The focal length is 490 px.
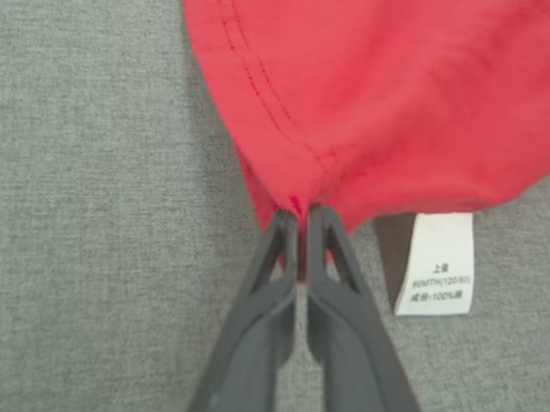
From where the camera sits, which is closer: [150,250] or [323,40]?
[150,250]

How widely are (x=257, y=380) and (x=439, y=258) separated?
0.09m

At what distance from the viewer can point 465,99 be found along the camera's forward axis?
0.552 ft

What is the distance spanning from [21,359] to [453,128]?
143 millimetres

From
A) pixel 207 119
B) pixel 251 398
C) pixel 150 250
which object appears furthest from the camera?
pixel 207 119

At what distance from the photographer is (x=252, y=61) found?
15.3 centimetres

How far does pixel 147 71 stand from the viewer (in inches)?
6.27

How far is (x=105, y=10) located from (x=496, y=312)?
0.16 metres

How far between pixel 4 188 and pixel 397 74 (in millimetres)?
126

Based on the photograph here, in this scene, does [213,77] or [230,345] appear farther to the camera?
[213,77]

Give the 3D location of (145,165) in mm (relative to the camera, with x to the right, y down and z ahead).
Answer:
(-38, -12, 143)

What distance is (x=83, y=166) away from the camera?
13.9cm

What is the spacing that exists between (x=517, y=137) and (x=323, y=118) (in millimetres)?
76

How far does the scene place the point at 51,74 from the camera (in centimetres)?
15.1

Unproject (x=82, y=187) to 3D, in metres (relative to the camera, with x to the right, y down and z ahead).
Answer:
(-0.054, -0.005, 0.137)

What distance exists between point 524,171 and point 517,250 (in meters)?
0.03

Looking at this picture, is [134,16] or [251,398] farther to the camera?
[134,16]

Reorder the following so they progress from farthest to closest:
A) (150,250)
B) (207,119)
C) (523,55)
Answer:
(523,55)
(207,119)
(150,250)

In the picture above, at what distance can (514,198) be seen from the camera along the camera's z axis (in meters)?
0.16

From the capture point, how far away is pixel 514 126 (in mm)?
171

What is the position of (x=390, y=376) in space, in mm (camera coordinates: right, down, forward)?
(15, 23, 66)

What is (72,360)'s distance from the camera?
12.0 cm

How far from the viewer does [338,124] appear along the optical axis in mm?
141
